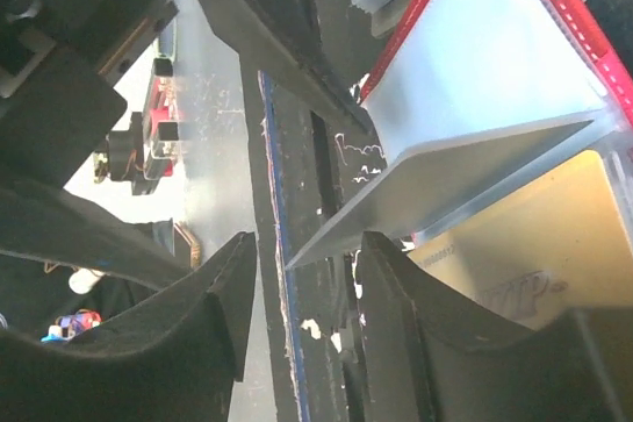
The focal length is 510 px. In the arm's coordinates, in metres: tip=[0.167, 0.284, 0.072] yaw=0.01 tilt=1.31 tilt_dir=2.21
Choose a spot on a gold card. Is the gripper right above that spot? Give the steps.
Gold card: pixel (537, 259)
Going straight down, the gripper lands at: (421, 236)
Gap right in the picture ≈ 0.049 m
Gap up in the picture ≈ -0.002 m
Picture right, in the arm's axes = (cos(yaw), sin(yaw)) = (cos(0.01), sin(0.01)) = (1.000, 0.010)
Picture up, in the arm's axes = (-sin(yaw), cos(yaw)) = (-0.010, 1.000)
Move = gap right × picture right + gap up × picture up = 0.049 × (1.000, 0.010) + (-0.002) × (-0.010, 1.000) = (0.049, -0.002) m
Target = tip + move = (0.167, 0.284) + (0.049, -0.002) = (0.216, 0.282) m
Length of the move = √(0.049² + (-0.002)²) = 0.049 m
Lined up (within 0.02 m)? 0.049 ≥ 0.02, so no
